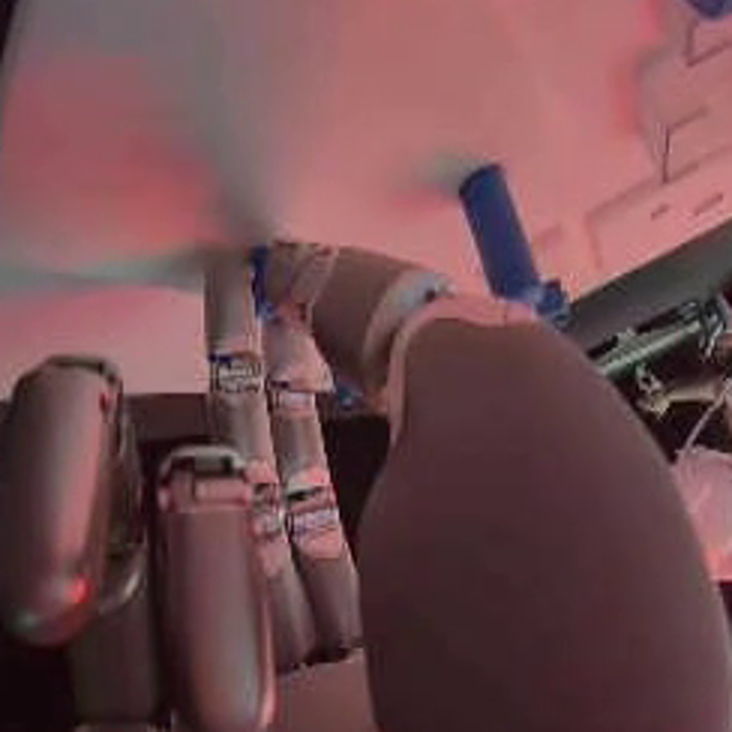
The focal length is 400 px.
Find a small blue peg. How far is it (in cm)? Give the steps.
Position in the image: (505, 238)
Edges: (481, 265), (530, 241)
Size in pixels = sqrt((530 - 481)^2 + (265 - 241)^2) = 55 px
Physical size: about 1.6 cm
Depth = focal length * physical size / size in pixels = 400 * 1.6 / 55 = 11.6 cm
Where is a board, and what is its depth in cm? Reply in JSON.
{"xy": [388, 1], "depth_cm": 6.9}
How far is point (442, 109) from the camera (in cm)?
10.2
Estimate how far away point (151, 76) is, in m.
0.063
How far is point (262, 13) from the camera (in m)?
0.062
